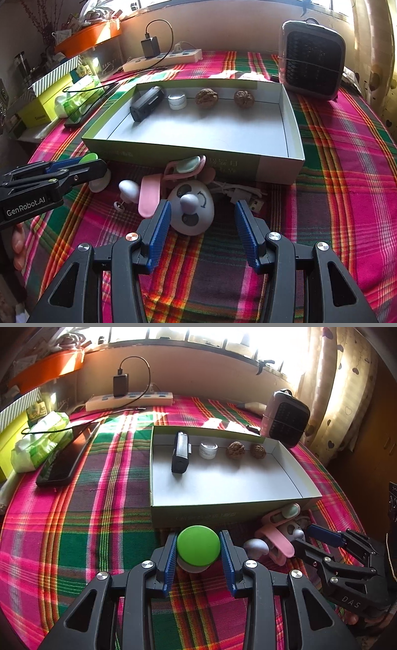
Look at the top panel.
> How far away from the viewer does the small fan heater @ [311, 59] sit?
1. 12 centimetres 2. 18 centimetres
2
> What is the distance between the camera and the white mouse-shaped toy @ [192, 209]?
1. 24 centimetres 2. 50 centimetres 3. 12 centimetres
3
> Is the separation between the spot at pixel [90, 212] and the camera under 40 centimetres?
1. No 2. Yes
2
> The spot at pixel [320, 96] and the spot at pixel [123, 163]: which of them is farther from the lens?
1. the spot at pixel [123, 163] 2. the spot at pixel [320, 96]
2
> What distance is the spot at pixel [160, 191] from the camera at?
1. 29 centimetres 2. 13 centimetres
2
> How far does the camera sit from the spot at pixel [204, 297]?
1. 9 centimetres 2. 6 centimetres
1
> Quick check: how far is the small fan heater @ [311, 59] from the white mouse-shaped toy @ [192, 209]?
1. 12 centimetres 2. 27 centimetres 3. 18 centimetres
2
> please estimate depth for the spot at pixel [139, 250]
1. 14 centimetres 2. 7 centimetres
2
